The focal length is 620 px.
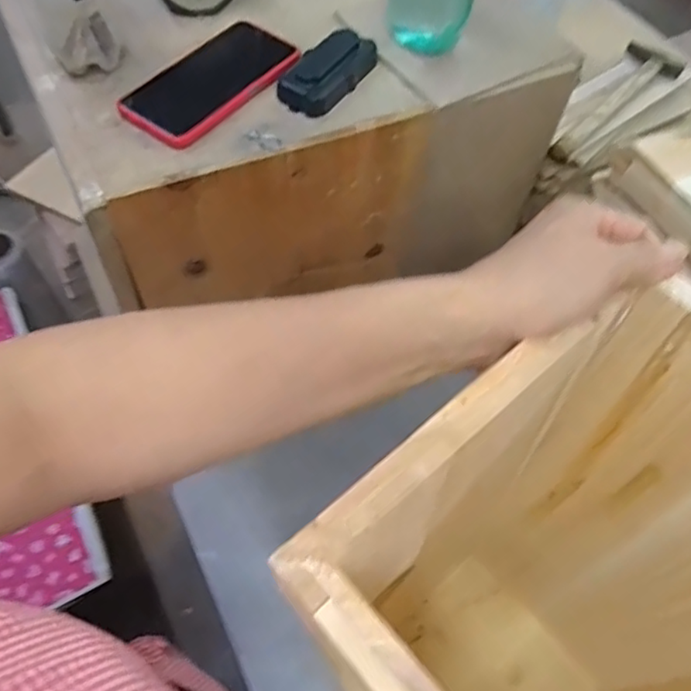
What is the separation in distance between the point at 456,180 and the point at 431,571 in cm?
40.4

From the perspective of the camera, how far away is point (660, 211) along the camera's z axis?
45.6 centimetres

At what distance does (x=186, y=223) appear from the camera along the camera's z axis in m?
0.510

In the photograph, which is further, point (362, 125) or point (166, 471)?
point (362, 125)

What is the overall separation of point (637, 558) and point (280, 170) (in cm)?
40.6

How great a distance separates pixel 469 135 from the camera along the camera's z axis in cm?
59.3

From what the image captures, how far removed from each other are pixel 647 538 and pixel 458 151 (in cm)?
37.9

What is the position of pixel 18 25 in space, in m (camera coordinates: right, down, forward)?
(-0.300, -0.294, 0.569)

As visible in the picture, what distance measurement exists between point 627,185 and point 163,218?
365mm

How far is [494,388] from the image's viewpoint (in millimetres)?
291

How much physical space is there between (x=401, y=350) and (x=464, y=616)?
432 mm

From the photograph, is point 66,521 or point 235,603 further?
point 66,521

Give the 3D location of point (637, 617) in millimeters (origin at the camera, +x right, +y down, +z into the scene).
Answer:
(231, 215, 490)

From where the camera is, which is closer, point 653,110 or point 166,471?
point 166,471

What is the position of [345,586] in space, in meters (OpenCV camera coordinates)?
(0.000, 0.093, 0.240)

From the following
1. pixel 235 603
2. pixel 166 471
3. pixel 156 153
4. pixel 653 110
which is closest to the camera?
pixel 166 471

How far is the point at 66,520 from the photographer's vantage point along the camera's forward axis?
0.948 m

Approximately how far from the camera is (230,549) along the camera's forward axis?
676 millimetres

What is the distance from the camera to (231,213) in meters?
0.523

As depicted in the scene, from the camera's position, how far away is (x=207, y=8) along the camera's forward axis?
0.621 meters

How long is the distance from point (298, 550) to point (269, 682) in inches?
17.34

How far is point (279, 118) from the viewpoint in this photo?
0.547 meters

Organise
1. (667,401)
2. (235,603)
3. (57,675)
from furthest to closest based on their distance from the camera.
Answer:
(235,603) → (667,401) → (57,675)
